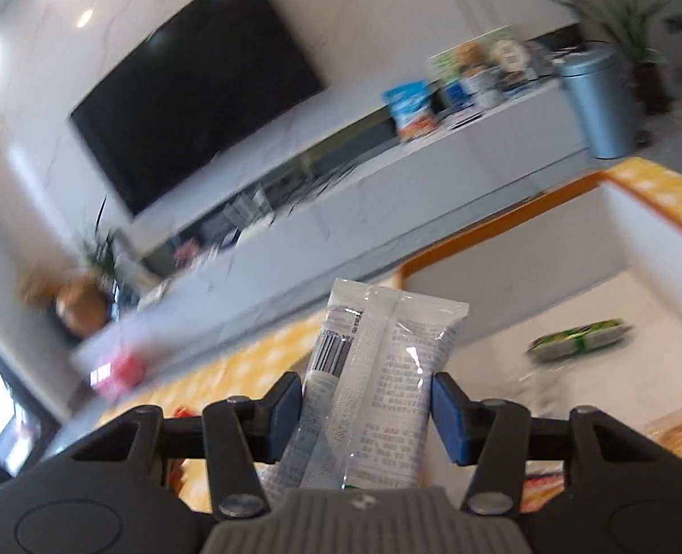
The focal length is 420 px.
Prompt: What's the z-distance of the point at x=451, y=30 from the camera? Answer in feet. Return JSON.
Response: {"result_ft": 5.2}

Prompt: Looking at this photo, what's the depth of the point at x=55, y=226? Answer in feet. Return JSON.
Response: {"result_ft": 7.3}

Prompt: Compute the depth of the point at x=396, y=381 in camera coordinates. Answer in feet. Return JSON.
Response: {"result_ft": 0.5}

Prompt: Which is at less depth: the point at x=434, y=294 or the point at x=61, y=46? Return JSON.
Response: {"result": "point at x=434, y=294"}

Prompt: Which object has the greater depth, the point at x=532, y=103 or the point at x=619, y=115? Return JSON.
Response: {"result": "point at x=532, y=103"}

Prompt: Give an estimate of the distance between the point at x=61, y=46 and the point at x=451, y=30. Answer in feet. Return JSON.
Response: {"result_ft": 6.6}

